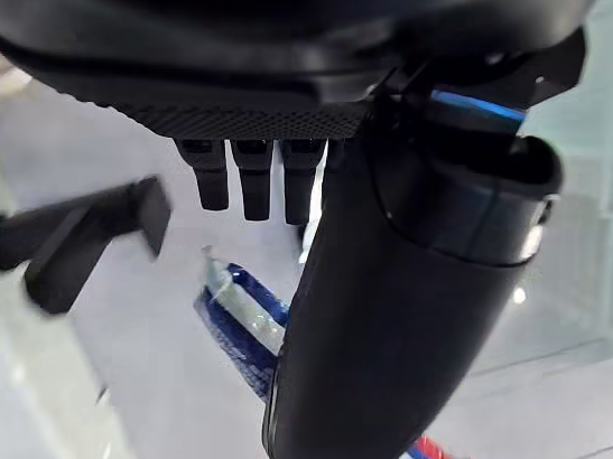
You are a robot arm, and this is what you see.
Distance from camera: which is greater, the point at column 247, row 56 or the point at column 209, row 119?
point at column 209, row 119
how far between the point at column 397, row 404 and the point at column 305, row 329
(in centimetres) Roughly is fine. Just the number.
3
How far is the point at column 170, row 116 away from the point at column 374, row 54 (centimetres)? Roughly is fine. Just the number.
4
